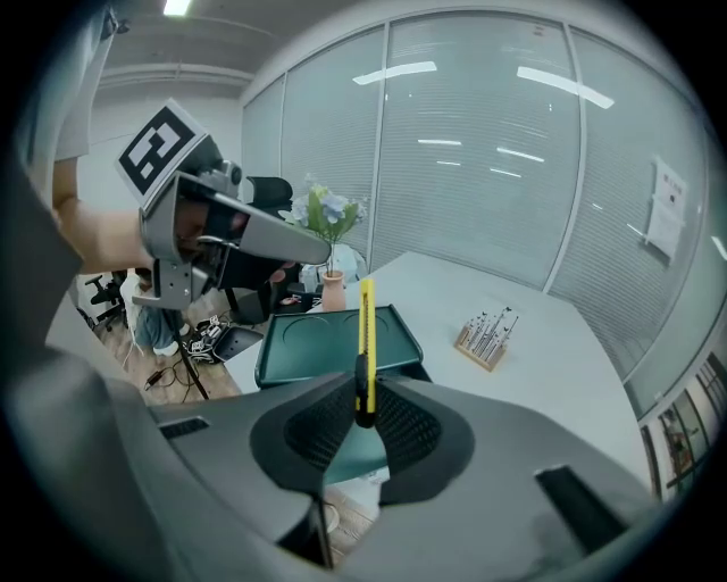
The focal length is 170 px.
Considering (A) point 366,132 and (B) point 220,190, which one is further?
(A) point 366,132

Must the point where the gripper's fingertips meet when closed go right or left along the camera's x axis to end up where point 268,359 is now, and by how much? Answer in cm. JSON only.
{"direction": "left", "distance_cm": 13.4}

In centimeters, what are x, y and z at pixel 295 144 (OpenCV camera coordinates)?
(-61.8, -130.2, 123.0)

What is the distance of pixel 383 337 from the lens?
0.292 meters

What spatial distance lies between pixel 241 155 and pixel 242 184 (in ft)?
1.496

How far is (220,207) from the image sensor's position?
0.093 metres

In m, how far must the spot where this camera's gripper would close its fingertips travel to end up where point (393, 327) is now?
0.216

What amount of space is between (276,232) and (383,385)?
12.8 cm

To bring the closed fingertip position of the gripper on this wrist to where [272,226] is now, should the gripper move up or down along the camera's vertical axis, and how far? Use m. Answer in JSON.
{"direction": "up", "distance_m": 0.098}

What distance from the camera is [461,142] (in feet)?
2.130

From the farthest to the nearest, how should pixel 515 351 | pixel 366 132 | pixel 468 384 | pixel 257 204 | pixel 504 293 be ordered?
1. pixel 366 132
2. pixel 257 204
3. pixel 504 293
4. pixel 515 351
5. pixel 468 384

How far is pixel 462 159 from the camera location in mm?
688

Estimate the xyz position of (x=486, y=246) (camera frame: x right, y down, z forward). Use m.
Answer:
(0.661, -0.224, 0.792)

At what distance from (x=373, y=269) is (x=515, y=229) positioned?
0.938 m

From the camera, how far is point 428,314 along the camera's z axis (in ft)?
1.566

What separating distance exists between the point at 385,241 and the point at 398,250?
107 millimetres

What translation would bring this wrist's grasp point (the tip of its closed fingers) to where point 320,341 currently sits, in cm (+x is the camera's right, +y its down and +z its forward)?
(-6.4, 3.6, 16.5)

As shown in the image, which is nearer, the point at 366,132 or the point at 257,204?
the point at 257,204

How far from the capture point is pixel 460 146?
0.661m

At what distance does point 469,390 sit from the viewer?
266mm

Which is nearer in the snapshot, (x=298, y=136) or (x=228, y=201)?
(x=228, y=201)

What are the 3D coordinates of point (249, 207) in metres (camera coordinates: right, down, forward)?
(-0.082, -0.058, 0.103)

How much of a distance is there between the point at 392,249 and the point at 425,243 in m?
0.228

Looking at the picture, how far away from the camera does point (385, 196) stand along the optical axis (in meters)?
1.004

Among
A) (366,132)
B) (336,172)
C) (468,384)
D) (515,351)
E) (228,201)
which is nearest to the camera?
(228,201)

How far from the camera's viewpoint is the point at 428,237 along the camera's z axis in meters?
0.963

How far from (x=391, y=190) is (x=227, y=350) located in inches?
61.46
